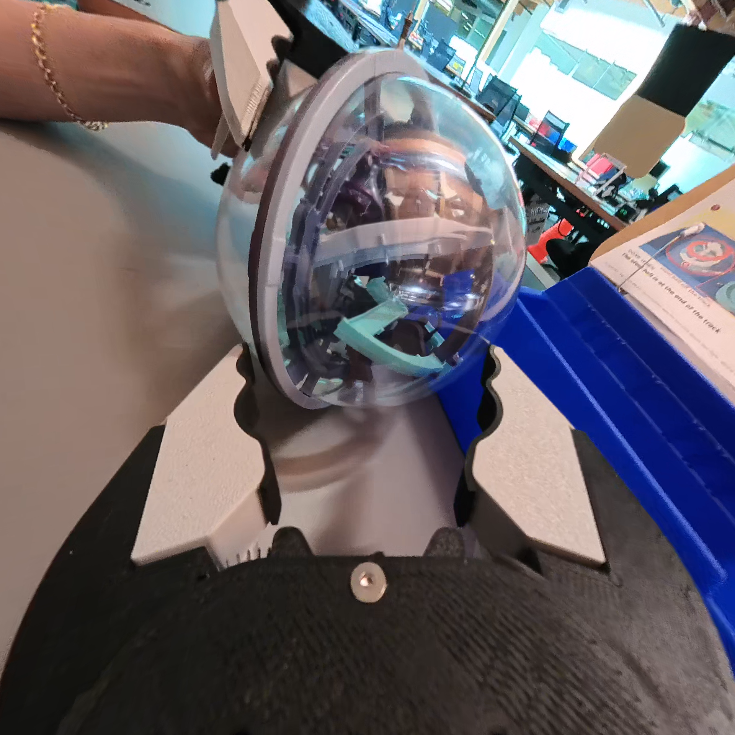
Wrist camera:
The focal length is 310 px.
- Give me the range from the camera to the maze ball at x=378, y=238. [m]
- about 0.108 metres
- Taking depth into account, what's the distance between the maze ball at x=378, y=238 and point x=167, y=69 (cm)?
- about 23.4 centimetres
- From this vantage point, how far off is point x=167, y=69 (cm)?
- about 20.9 centimetres
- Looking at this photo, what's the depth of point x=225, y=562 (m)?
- about 0.064 metres
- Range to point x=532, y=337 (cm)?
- about 17.5 centimetres
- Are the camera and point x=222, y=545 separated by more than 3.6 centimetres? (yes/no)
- yes
